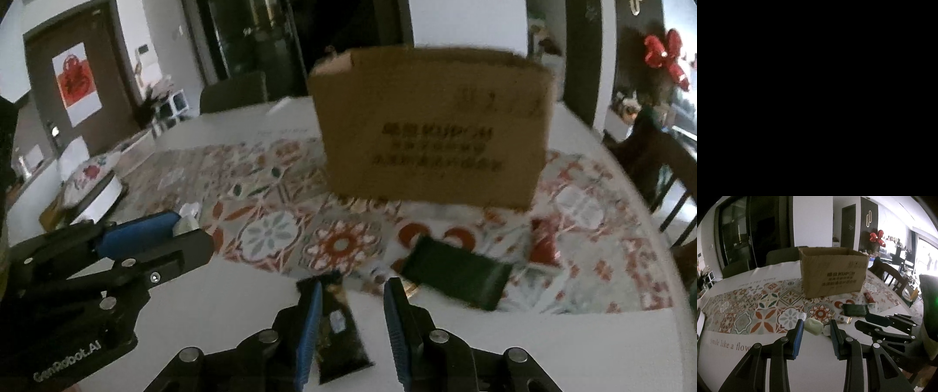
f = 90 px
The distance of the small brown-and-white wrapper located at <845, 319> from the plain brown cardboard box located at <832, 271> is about 146 mm.
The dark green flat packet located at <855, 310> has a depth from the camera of 268 mm.
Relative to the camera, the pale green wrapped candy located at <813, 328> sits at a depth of 110 mm.
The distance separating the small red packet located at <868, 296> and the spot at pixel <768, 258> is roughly 730 mm.
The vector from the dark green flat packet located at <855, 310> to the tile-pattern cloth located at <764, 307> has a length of 304 mm.
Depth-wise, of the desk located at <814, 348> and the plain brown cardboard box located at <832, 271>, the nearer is the desk.
